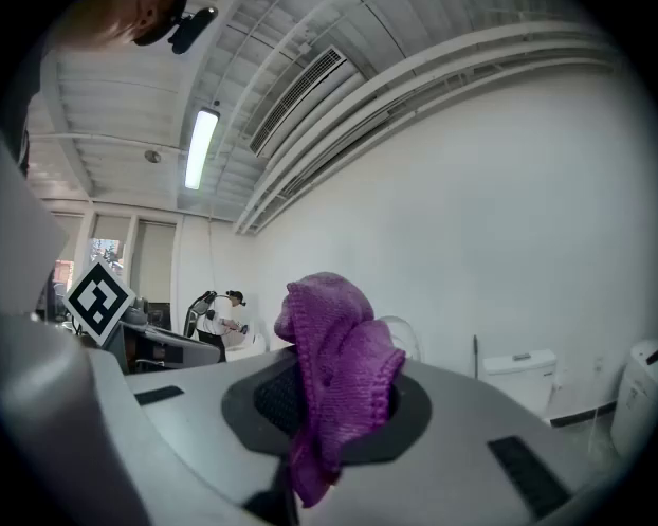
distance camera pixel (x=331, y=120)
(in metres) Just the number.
1.145
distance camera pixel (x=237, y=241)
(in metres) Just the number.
3.124
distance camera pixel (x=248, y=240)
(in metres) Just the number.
3.278
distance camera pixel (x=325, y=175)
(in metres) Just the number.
1.773
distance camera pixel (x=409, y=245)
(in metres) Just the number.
1.127
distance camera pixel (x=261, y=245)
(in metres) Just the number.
3.030
